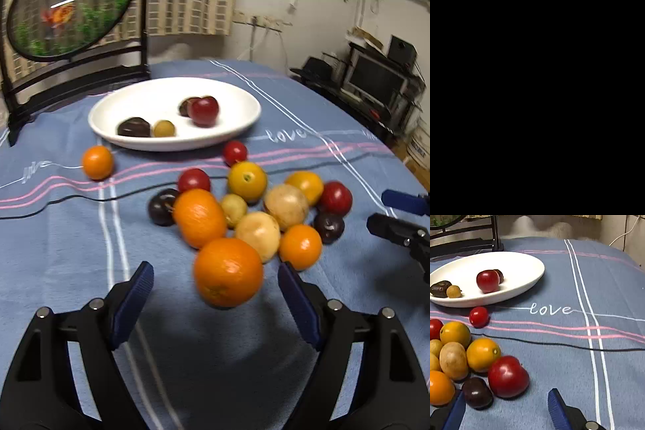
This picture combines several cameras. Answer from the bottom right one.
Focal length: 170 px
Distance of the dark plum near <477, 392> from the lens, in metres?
0.139 metres
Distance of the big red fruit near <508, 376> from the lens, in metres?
0.145 metres
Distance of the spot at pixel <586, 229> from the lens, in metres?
0.992 metres
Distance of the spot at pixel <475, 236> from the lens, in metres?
1.075 metres
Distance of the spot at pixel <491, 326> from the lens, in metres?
0.244 metres
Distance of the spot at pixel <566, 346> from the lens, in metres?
0.210 metres
